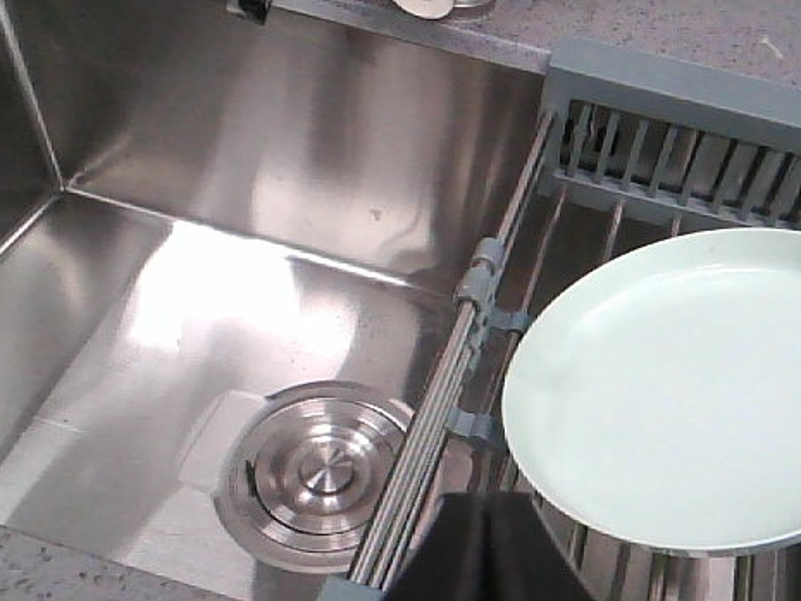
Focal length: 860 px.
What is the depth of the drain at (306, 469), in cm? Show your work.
Actual size: about 12.8 cm
Opposite edges: (265, 562), (345, 384)
Apparent size = sqrt((345 - 265)^2 + (562 - 384)^2) = 195 px
Depth = focal length * actual size / apparent size = 860 * 12.8 / 195 = 56.5 cm
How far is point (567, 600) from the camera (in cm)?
8.9
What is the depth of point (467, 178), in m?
0.554
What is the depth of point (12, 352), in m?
0.559
